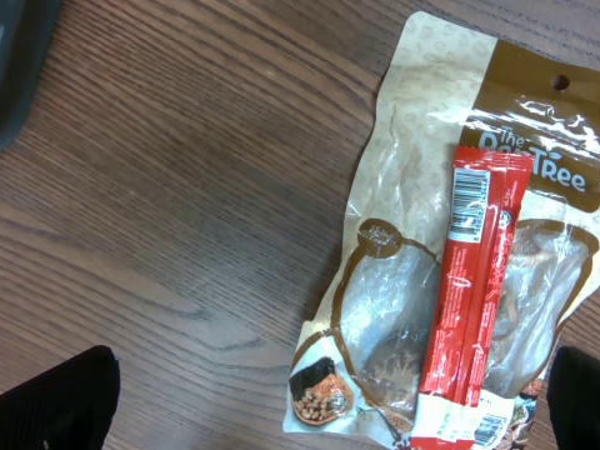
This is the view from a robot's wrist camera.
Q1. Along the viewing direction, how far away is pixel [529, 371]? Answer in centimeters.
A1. approximately 20.6 centimeters

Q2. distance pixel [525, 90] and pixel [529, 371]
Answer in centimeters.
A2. approximately 14.4 centimeters

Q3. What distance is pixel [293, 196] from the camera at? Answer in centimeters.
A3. approximately 22.1 centimeters

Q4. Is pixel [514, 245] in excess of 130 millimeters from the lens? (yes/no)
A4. yes

